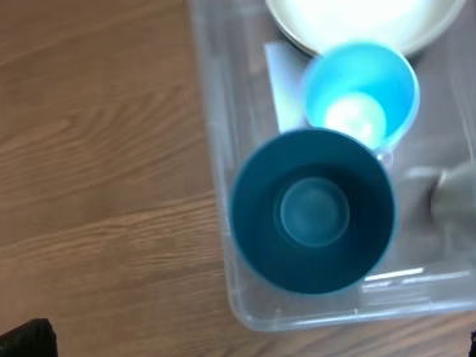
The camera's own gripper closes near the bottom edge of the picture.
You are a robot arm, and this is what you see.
hand-cam up/down offset from the gripper's centerline to the white bowl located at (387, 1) = 6.1 cm up
gripper approach distance the blue cup located at (312, 197) = 19.6 cm
the white bowl along-axis offset from the jaw tips = 35.5 cm
